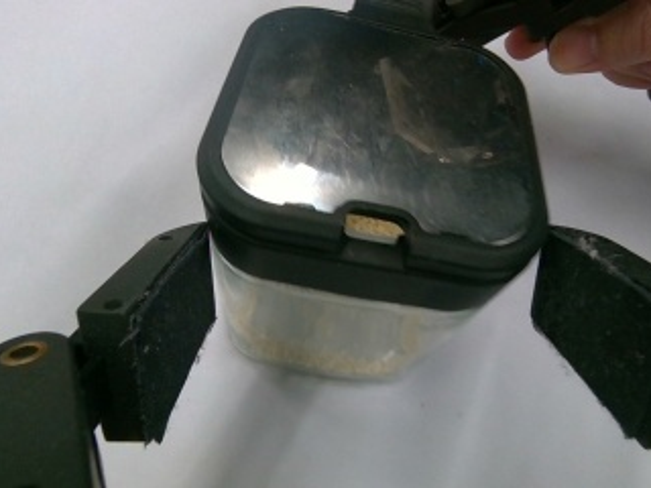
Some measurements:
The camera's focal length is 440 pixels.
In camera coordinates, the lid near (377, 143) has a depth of 10cm.
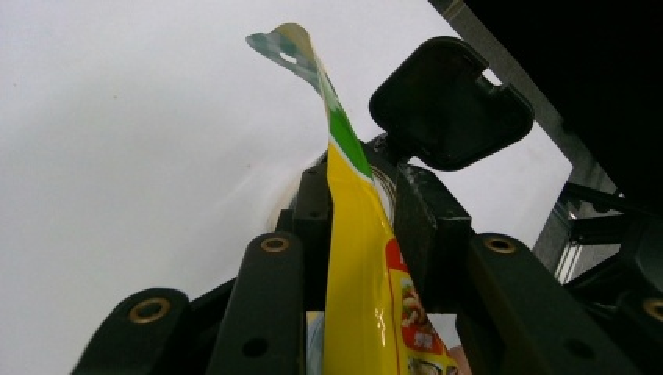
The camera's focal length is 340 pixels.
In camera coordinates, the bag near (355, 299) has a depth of 8cm.
